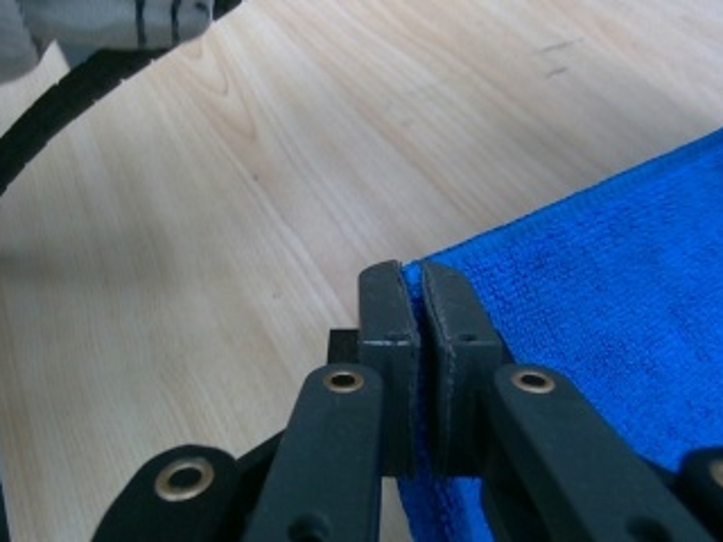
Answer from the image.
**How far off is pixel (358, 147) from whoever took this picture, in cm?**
approximately 23.7 cm

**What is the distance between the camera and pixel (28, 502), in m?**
approximately 0.144 m

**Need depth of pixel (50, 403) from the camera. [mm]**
approximately 162 mm

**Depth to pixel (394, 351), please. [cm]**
approximately 7.6 cm

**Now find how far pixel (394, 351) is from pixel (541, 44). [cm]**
approximately 28.3 cm

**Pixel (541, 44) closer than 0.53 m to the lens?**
yes

